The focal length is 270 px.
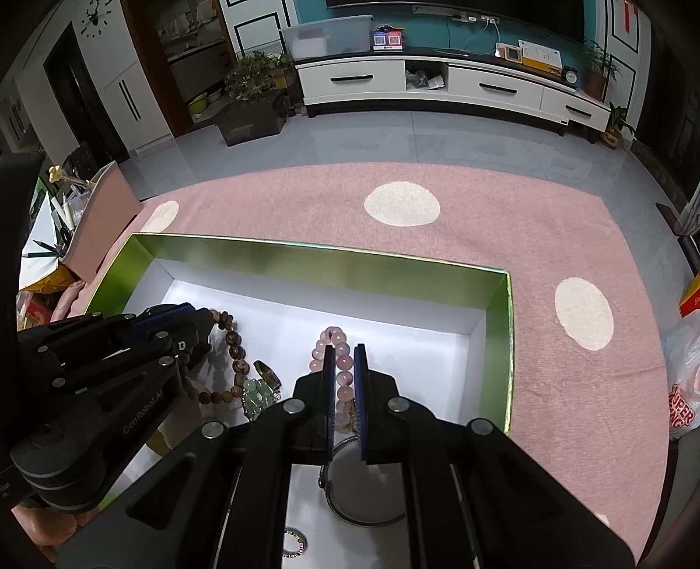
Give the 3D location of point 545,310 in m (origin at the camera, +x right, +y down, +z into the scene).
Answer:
(0.154, 0.020, 0.166)

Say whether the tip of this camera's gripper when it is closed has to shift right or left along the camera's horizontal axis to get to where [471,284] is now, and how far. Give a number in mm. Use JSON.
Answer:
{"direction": "right", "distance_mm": 60}

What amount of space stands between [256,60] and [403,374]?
1.825 metres

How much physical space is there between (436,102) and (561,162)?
79.4 cm

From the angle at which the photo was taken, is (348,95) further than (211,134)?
No

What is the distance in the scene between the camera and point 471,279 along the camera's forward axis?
11.8 cm

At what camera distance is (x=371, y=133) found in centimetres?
121.9

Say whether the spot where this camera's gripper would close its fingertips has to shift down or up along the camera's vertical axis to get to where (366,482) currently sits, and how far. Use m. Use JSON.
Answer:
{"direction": "down", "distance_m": 0.078}

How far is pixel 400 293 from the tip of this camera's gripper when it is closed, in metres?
0.045

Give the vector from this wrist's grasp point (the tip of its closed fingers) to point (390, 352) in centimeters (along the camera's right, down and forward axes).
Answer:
(2.7, 0.8, 4.0)

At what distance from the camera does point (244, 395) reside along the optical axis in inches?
6.17

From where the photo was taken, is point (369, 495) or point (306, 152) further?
point (306, 152)

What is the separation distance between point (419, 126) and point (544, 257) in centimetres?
133.1

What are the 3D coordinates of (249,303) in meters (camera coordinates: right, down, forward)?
(-0.077, 0.015, 0.205)

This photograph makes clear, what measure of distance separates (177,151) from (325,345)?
230.8 cm

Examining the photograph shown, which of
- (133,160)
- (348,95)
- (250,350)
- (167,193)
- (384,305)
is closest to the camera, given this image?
(384,305)

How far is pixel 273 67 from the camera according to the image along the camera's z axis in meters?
1.223

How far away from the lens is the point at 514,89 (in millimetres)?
995

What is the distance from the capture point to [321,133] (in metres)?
1.294

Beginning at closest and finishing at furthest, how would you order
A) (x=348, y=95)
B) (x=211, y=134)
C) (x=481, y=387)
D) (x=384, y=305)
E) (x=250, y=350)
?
(x=481, y=387) → (x=384, y=305) → (x=250, y=350) → (x=348, y=95) → (x=211, y=134)

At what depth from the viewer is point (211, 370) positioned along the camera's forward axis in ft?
0.582

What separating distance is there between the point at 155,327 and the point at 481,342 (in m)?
0.176

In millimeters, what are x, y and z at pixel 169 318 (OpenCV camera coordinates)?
(-102, 20, 130)

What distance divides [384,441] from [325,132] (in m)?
1.499

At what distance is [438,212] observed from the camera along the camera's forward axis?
9.22 inches

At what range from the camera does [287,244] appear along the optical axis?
0.443 ft

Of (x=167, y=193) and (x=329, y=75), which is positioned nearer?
(x=167, y=193)
